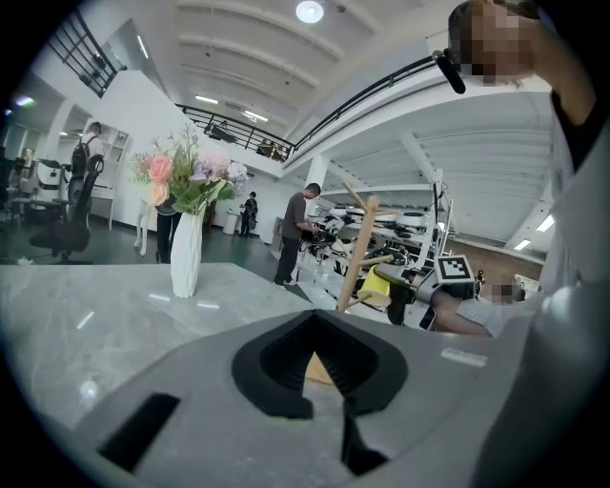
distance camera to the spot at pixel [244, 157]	12.5 feet
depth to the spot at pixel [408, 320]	0.6 feet
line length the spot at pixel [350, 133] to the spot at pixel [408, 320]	7.5 feet
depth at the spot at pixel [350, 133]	5.7 feet
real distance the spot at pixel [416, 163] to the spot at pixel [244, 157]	14.5 feet
